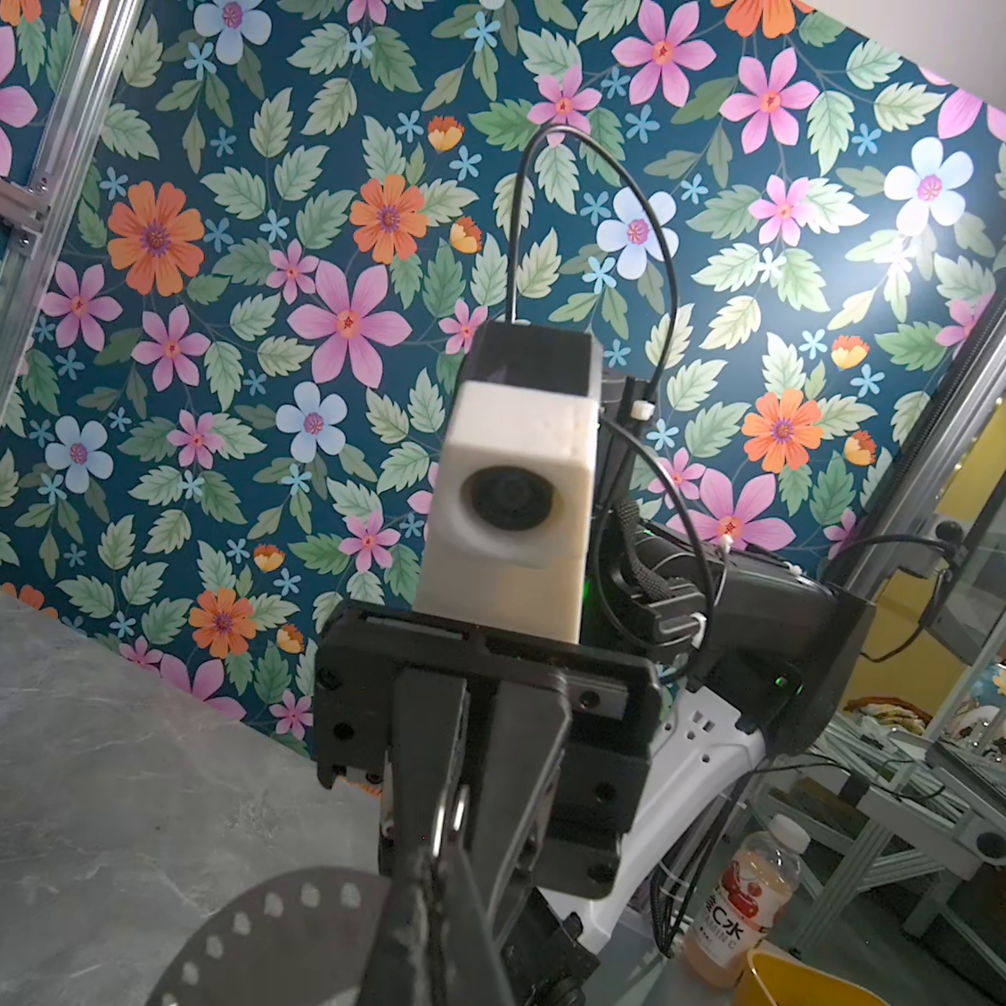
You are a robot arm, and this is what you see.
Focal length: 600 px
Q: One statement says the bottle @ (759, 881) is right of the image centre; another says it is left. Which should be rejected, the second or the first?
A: the second
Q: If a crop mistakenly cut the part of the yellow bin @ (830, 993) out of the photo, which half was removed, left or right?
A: right
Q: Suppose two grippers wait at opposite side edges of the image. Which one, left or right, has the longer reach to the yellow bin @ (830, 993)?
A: left
